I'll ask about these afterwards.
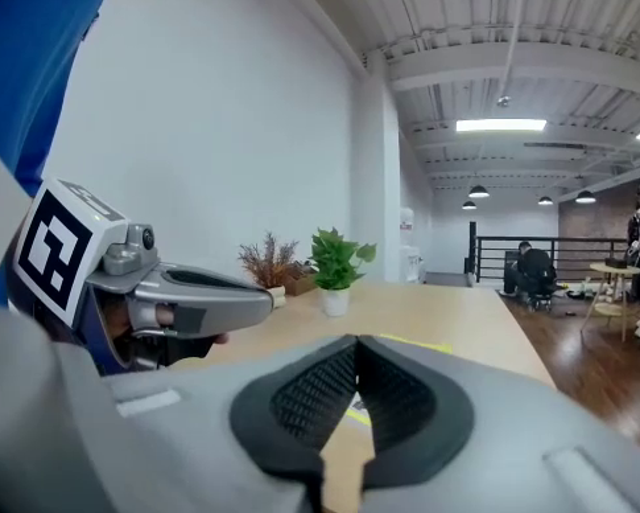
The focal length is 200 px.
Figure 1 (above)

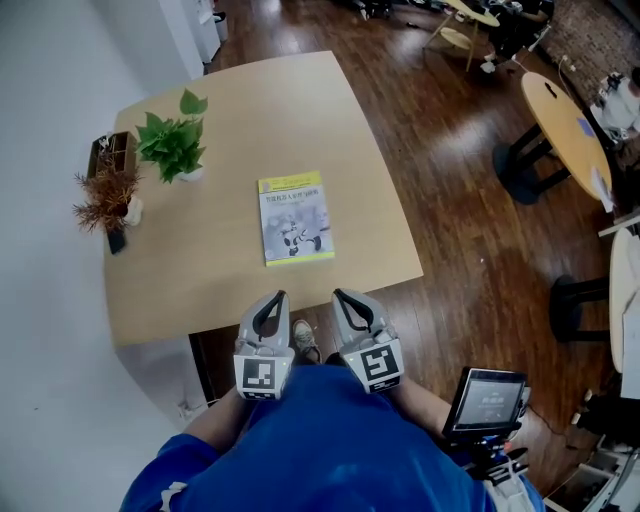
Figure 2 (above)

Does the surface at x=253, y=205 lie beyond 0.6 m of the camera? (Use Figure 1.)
yes
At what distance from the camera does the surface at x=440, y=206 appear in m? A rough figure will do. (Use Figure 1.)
Somewhere near 4.8 m.
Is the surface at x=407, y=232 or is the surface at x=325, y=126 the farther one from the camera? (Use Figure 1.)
That would be the surface at x=407, y=232.
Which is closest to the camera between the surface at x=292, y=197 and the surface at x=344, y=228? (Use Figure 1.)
The surface at x=292, y=197 is closer to the camera.
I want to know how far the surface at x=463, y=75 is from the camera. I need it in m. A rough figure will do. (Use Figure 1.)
The depth is 1.2 m.
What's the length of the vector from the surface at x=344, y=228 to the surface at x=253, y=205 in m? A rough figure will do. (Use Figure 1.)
It's about 0.9 m.
